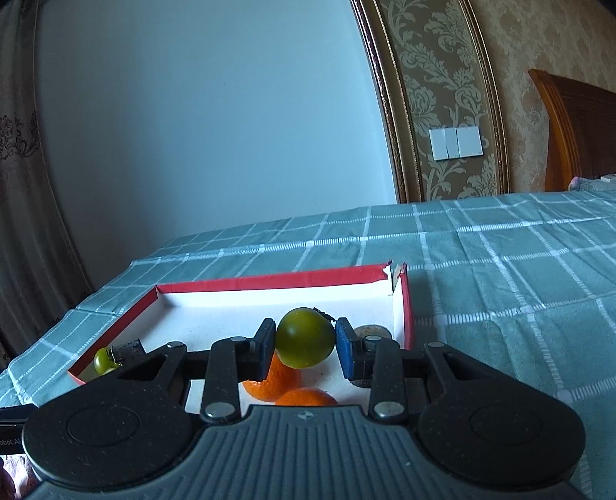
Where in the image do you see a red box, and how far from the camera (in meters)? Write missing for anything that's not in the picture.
x=270, y=283, 0.32m
